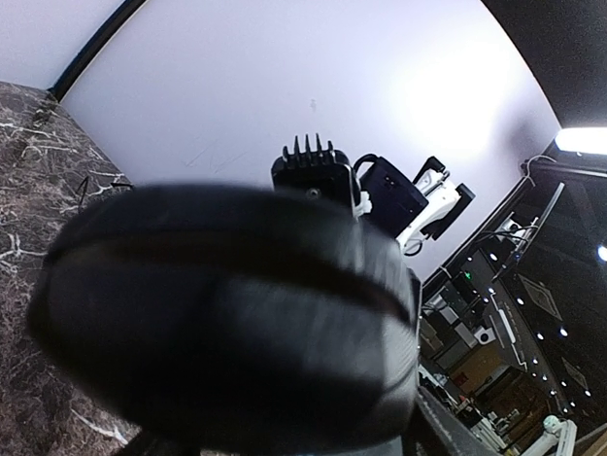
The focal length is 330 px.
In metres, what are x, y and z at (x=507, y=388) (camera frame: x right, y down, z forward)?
(3.251, 2.513, 4.179)

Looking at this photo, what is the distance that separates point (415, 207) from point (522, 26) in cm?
84.9

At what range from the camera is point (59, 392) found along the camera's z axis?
0.656 ft

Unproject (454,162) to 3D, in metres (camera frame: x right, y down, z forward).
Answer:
(0.367, -0.158, 0.747)

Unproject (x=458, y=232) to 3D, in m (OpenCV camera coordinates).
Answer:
(0.392, 0.011, 0.779)

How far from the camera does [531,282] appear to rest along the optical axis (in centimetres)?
443.5

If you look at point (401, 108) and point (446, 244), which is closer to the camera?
point (401, 108)

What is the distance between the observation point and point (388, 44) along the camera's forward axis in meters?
0.683

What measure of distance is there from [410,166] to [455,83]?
24.9cm

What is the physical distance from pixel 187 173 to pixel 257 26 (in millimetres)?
373

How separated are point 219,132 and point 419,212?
0.566 metres

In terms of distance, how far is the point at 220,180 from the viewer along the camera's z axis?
720 millimetres

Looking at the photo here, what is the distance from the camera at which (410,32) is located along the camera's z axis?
2.224ft

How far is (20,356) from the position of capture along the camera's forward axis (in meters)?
0.190

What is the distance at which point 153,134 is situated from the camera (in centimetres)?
68.9

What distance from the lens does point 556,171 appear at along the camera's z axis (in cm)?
63.9

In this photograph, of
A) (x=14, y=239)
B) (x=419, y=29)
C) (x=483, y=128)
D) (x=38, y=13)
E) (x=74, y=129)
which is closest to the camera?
(x=14, y=239)

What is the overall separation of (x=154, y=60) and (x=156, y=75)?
0.038 m

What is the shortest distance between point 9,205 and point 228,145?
0.486 m

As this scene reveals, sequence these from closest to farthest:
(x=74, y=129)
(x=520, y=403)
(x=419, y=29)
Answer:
(x=74, y=129)
(x=419, y=29)
(x=520, y=403)

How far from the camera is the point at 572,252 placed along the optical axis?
10.178ft

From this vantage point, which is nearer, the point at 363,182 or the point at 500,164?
the point at 363,182

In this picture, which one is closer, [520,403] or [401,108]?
[401,108]
